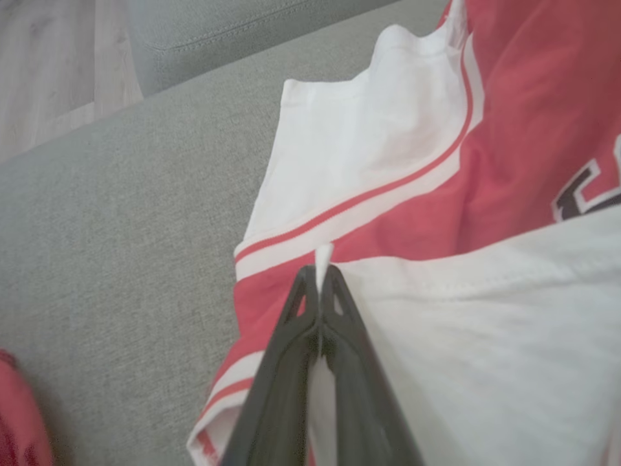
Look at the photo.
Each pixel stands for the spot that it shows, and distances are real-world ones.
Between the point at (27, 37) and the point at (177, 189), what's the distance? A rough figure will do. roughly 177 centimeters
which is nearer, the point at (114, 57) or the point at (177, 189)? That's the point at (177, 189).
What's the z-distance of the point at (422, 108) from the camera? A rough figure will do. Depth: 15 centimeters.
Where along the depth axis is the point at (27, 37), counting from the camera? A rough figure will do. The camera is 131 centimeters from the point at (27, 37).
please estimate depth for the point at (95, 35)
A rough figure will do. Maybe 119 centimeters.
